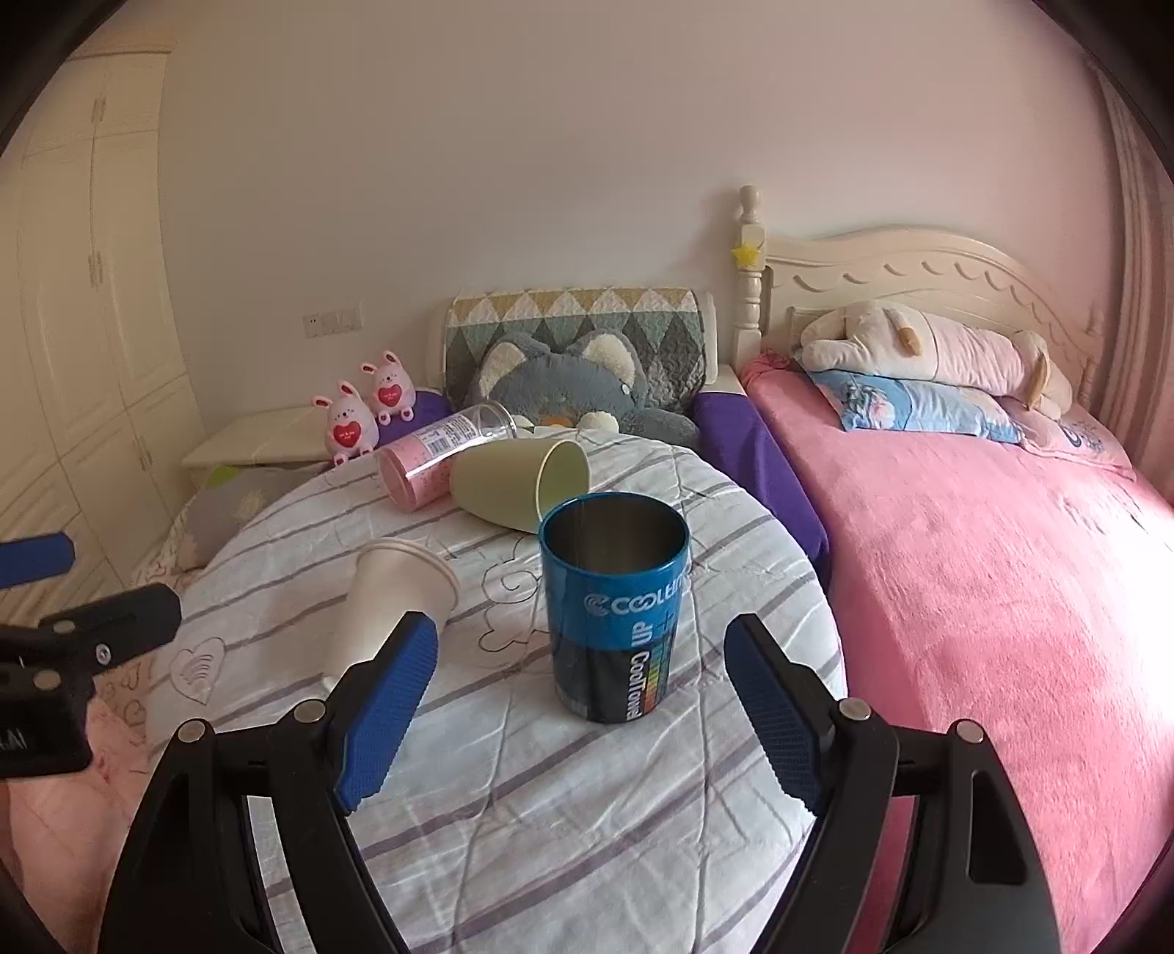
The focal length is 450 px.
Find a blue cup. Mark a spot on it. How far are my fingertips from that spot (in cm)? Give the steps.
Where the fingertips would meet: pixel (581, 628), depth ≈ 12.9 cm
Blue cup: pixel (615, 610), depth ≈ 17.9 cm
Ahead = object depth − fingertip depth = 17.9 − 12.9 = 5.0 cm
Right of the fingertips ≈ 1.4 cm
Down from the fingertips ≈ 0.7 cm
Straight-line distance = √(ahead² + right² + down²) = √(5.0² + 1.4² + 0.7²) = 5.2 cm
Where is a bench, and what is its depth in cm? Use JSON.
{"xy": [514, 793], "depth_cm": 19.3}
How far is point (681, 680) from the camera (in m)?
0.247
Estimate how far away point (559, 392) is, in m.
0.981
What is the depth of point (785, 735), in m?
0.077
